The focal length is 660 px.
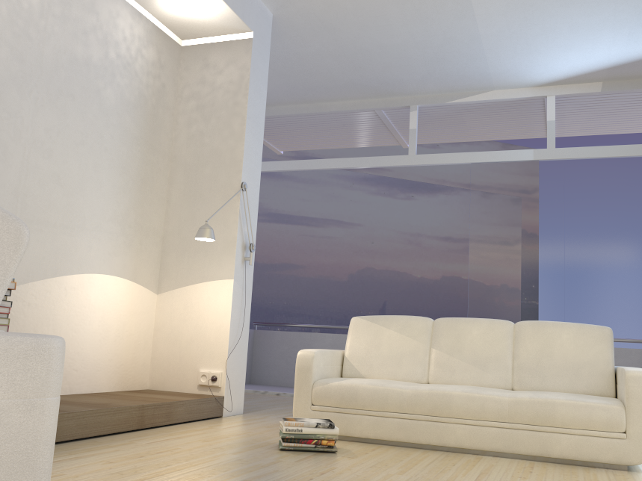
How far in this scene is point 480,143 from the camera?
14.5m

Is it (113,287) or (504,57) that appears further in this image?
(504,57)

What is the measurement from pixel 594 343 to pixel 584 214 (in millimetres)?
2904

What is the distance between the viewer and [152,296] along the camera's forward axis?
5.52m

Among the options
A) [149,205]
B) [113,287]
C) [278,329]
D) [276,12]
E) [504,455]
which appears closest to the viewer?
[504,455]

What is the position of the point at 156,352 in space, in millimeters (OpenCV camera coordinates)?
(-1362, 931, 5500)

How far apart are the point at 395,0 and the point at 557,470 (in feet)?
13.1

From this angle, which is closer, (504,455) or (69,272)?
(504,455)

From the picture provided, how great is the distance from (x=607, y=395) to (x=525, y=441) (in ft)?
2.57

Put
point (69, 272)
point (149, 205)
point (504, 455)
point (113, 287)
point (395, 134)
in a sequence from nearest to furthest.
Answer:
point (504, 455), point (69, 272), point (113, 287), point (149, 205), point (395, 134)

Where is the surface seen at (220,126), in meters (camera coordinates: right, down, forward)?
(-0.86, -0.97, 5.66)

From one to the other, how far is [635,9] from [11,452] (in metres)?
6.00

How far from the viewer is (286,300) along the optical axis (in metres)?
12.1

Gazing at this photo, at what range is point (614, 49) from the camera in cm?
638

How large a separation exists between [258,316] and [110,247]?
7028mm

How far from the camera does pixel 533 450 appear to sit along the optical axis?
3.87 metres

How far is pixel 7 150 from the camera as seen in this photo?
13.4ft

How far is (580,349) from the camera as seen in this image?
14.5ft

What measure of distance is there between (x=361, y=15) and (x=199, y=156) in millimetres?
1961

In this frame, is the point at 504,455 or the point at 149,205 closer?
the point at 504,455

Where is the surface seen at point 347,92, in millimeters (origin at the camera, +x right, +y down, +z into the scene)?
(310, -1757, 7838)

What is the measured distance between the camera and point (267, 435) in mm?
4308

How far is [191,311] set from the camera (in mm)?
5453
